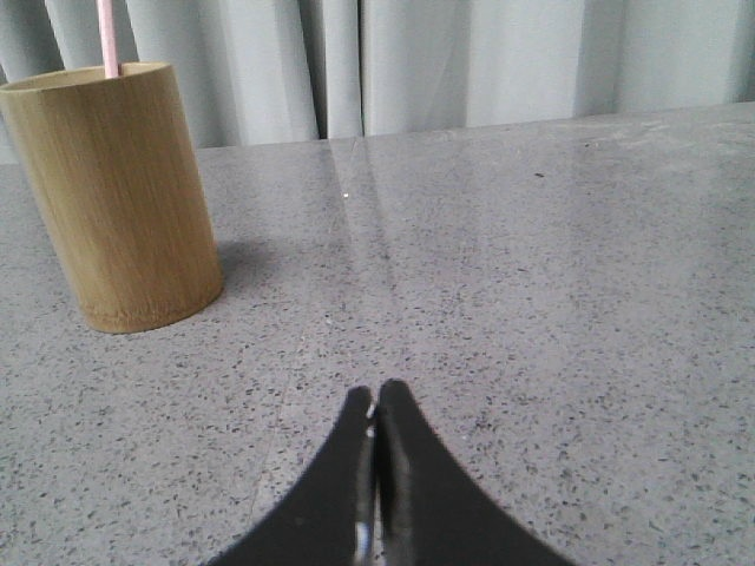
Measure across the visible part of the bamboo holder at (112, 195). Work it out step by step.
True span ~ 14.6 cm
Edge pixels: (82, 70), (146, 329)
Span in pixels = sqrt((146 - 82)**2 + (329 - 70)**2) = 267 px
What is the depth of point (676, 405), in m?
0.224
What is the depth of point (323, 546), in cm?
6.3
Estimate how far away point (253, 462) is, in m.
0.218
